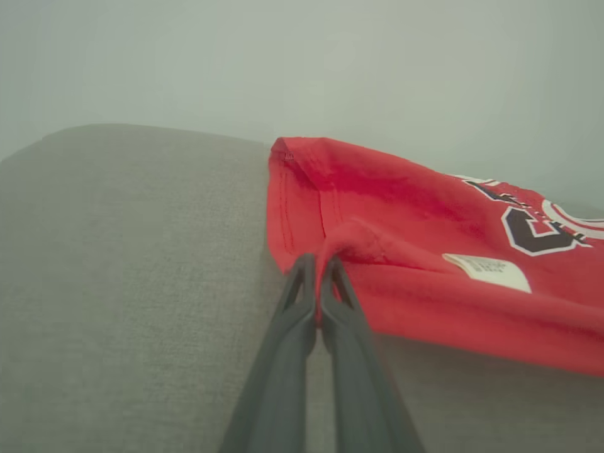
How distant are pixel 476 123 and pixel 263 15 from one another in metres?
0.406

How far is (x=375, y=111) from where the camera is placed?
55.5cm

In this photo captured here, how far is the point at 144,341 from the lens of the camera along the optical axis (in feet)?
0.560

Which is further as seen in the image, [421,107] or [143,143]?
[421,107]

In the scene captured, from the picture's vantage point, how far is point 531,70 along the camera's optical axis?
0.490 metres

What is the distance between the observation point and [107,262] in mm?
211

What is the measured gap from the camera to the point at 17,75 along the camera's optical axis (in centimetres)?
56.4

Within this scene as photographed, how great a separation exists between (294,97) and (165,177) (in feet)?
1.088

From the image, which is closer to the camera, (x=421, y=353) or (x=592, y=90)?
(x=421, y=353)

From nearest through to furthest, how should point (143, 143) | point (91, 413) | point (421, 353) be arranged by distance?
1. point (91, 413)
2. point (421, 353)
3. point (143, 143)

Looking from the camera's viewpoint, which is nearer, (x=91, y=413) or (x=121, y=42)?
(x=91, y=413)

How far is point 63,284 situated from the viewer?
19.4 cm

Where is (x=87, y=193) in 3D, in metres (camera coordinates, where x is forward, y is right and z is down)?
(0.267, -0.178, -0.027)

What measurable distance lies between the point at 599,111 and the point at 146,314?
0.759 meters

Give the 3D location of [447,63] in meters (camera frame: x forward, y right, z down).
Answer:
(0.497, 0.238, -0.268)

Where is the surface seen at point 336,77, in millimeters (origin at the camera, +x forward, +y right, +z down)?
(526, 58, -251)

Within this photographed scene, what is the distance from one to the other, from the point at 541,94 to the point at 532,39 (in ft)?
0.313

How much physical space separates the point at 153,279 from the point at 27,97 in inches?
24.63

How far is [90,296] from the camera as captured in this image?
0.190 m

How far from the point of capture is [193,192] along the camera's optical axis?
11.19 inches

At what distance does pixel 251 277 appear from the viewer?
212mm

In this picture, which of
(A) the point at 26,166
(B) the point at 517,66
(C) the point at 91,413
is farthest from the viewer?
(B) the point at 517,66

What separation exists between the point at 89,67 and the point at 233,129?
255mm
